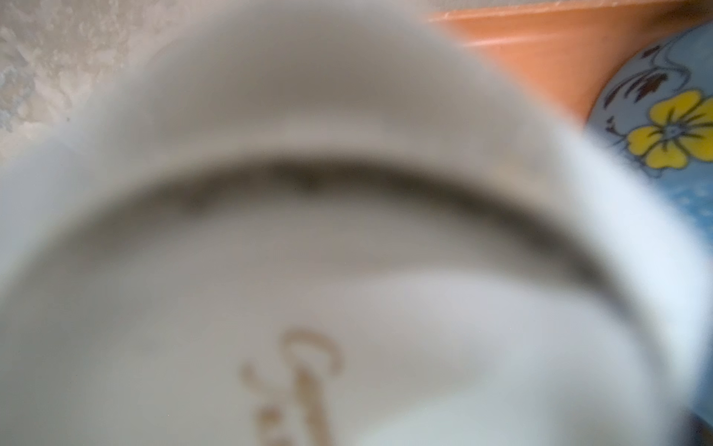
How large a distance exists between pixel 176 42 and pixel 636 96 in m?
0.20

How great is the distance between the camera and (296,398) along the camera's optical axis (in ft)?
0.24

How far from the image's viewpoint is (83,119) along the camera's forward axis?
4.63 inches

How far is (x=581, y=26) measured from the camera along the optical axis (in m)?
0.11

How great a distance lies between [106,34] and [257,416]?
155 millimetres

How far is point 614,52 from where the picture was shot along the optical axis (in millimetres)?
110

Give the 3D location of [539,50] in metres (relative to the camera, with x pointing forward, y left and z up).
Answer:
(0.109, -0.087, 0.067)

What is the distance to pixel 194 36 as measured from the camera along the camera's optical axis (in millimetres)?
109

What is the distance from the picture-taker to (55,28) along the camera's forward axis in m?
0.11

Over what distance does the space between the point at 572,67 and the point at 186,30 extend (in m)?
0.17

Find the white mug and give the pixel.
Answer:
[347, 309]

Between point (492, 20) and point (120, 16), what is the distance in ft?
0.51

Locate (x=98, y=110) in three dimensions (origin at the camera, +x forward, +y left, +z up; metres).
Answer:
(0.117, 0.114, 0.046)

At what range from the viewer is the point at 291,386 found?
0.07 meters

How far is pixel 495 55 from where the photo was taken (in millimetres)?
109
